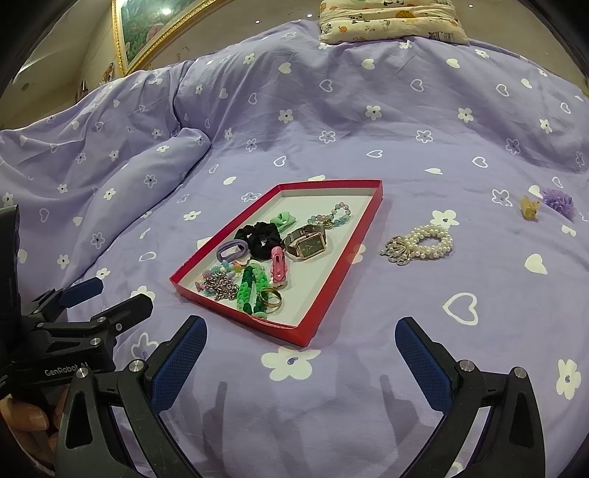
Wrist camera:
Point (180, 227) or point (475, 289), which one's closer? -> Point (475, 289)
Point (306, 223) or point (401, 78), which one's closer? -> Point (306, 223)
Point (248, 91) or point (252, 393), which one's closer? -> Point (252, 393)
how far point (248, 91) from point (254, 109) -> About 0.073 m
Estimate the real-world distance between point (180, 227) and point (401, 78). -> About 0.655 m
